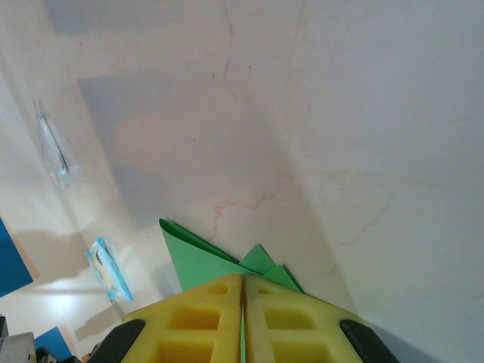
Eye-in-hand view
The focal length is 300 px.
From the end effector fingertips to the green paper at pixel 258,261 it is 1.1 cm.
